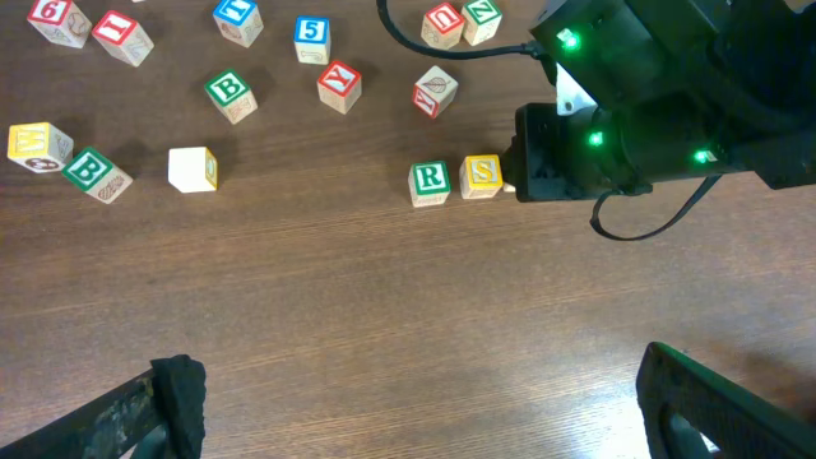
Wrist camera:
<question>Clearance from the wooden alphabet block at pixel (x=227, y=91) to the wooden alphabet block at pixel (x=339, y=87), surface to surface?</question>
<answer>~6 cm.</answer>
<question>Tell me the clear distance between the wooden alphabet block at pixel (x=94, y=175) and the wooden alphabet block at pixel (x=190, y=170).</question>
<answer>~4 cm.</answer>
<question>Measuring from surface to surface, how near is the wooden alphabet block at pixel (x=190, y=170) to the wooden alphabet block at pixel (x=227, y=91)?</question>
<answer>~4 cm.</answer>
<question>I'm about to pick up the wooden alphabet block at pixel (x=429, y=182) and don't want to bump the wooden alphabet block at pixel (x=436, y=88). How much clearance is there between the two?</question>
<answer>~6 cm.</answer>
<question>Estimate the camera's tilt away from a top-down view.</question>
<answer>~16 deg.</answer>
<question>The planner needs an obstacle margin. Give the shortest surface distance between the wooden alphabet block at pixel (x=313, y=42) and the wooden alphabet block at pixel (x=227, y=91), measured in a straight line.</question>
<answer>~6 cm.</answer>
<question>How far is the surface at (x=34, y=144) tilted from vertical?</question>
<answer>~86 deg.</answer>
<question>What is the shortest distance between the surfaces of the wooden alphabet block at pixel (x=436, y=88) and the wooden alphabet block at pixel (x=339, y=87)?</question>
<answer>~5 cm.</answer>
